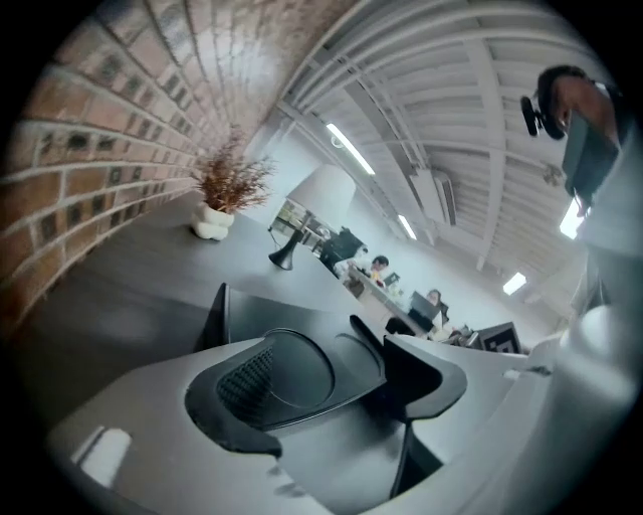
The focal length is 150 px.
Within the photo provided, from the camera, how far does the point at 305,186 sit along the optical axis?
412mm

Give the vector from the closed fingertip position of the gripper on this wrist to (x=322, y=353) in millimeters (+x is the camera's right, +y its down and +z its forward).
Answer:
(-12, 53, 45)

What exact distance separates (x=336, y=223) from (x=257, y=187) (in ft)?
0.80

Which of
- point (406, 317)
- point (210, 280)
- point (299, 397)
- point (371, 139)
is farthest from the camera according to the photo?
point (371, 139)

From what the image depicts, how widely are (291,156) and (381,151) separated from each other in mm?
1907

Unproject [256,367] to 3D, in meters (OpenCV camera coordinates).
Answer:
(-0.042, 0.067, 0.077)

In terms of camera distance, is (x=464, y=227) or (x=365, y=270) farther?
(x=464, y=227)

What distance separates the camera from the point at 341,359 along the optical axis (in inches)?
6.40

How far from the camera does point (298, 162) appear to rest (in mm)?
3088

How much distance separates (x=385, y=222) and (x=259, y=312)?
4813 millimetres

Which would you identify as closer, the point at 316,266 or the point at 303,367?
the point at 303,367

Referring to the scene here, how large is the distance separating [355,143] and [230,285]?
3288 mm

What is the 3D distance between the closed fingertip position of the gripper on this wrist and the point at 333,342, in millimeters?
94

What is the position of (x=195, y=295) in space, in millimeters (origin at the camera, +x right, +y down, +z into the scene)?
(-196, 55, 184)

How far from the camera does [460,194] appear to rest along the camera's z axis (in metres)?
2.01

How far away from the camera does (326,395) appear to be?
0.358ft

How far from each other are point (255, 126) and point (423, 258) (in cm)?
484.9

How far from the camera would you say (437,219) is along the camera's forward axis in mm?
2813

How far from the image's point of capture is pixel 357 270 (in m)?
1.80

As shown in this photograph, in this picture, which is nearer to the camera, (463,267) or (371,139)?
(371,139)

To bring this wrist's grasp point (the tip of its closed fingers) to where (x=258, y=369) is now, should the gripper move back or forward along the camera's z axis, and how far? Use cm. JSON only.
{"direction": "back", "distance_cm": 3.1}

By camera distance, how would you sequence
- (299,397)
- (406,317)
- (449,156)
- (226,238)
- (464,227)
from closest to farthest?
(299,397)
(226,238)
(406,317)
(449,156)
(464,227)

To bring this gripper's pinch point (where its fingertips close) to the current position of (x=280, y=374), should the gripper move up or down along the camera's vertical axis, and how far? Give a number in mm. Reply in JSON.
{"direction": "down", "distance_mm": 48}

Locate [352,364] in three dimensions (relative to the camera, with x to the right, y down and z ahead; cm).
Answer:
(3.3, 13.1, 16.4)

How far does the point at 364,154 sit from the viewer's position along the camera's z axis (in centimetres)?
266.2

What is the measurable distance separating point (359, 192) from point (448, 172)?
7.284ft

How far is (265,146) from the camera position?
2551 millimetres
